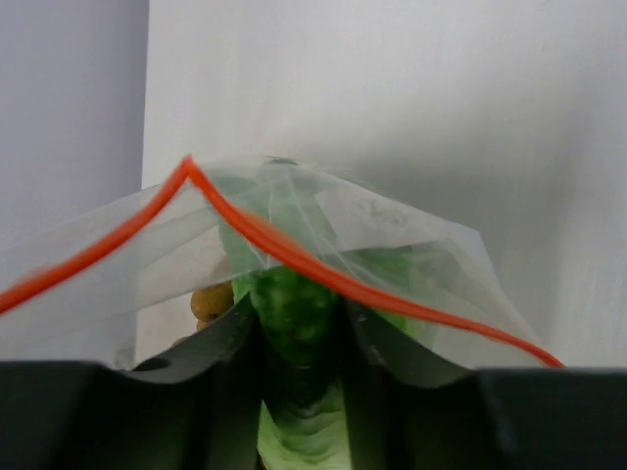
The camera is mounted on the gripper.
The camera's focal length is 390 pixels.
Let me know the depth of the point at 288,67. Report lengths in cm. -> 27.6cm.
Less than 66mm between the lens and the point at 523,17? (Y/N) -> N.
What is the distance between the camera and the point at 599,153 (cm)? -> 14.5cm.
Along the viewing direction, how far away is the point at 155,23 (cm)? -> 45.1cm.
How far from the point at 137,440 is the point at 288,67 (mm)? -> 276mm.
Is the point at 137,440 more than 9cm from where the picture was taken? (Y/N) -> N.
